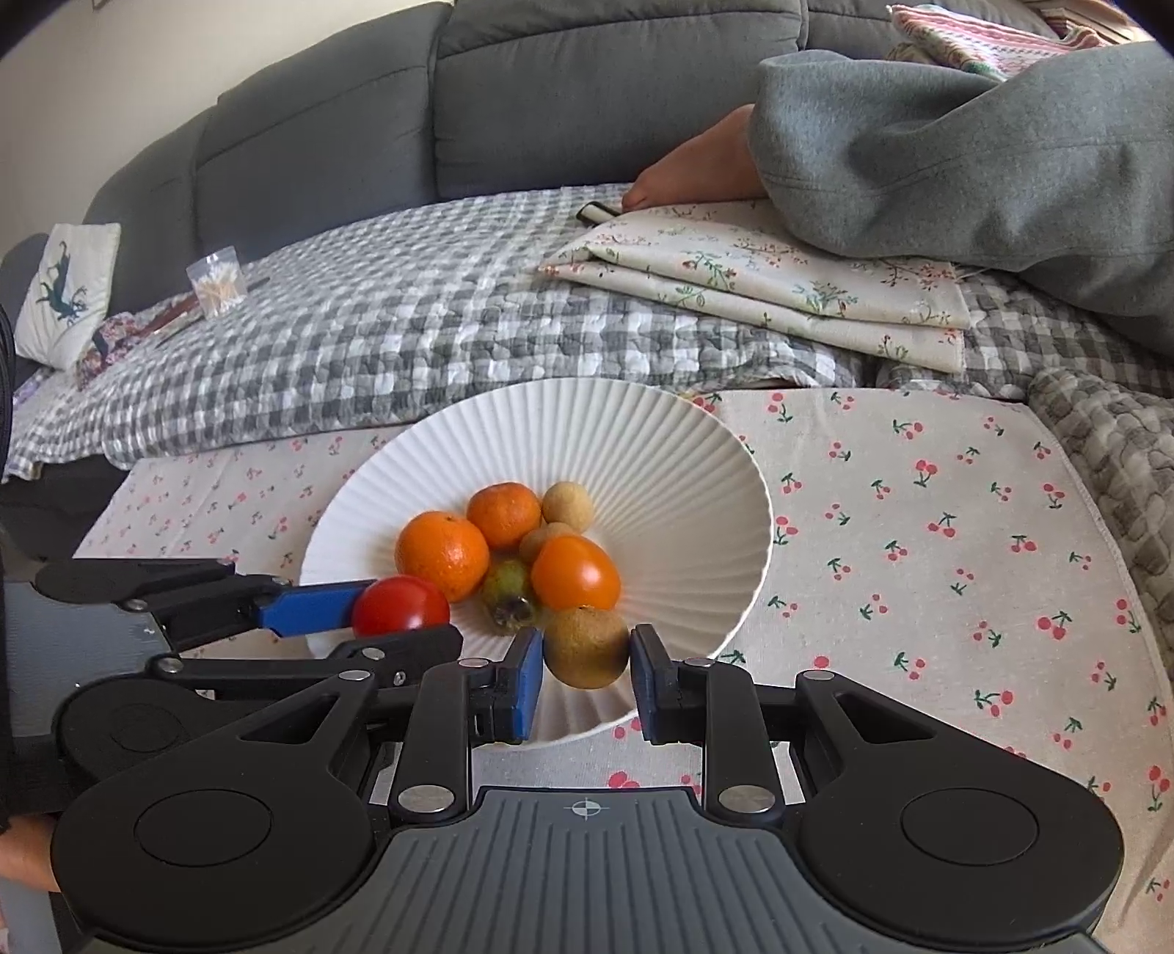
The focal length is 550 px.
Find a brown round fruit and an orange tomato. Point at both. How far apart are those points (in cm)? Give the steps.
Brown round fruit: at (585, 646), depth: about 13.2 cm
Orange tomato: at (575, 573), depth: about 21.9 cm
Difference across the image: about 0.9 cm
Depth difference = 21.9 - 13.2 = 8.7 cm
Straight-line distance = sqrt(difference across the image^2 + depth difference^2) = sqrt(0.9^2 + 8.7^2) = 8.7 cm
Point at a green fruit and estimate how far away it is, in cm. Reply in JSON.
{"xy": [505, 582], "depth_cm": 23.0}
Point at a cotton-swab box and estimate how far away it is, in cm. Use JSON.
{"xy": [216, 283], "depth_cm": 54.6}
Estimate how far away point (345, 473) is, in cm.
35.7
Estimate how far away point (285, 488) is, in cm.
36.2
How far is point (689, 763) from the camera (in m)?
0.190
